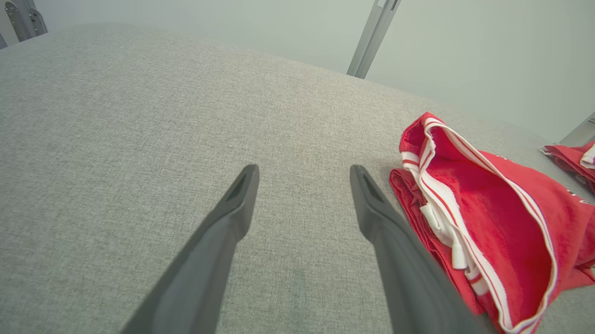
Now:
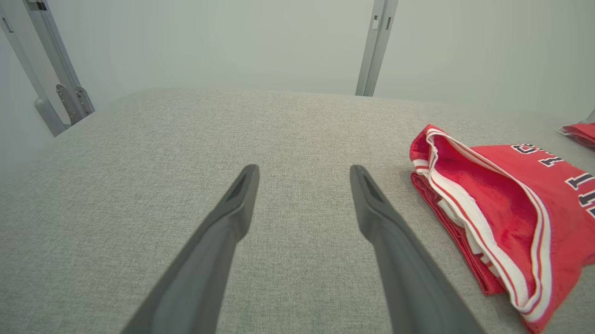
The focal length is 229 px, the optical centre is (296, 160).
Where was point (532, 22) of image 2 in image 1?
[536, 35]
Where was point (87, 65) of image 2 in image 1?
out of view
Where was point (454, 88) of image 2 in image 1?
[445, 88]
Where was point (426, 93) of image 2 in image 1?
[417, 86]
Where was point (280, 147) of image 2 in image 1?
[246, 115]
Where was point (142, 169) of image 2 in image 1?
[66, 114]
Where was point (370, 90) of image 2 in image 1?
[363, 71]
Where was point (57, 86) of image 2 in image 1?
[7, 4]
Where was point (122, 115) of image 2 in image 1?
[62, 45]
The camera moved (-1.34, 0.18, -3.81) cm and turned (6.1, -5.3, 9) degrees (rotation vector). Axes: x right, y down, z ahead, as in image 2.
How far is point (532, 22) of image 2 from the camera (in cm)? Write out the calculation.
Same point in image 1: (536, 35)
Lens distortion: too large to triangulate
Depth by eye ≈ 65.7 cm
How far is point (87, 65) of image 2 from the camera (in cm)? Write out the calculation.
Same point in image 1: out of view, so can't triangulate
Depth by eye ≈ 65.3 cm
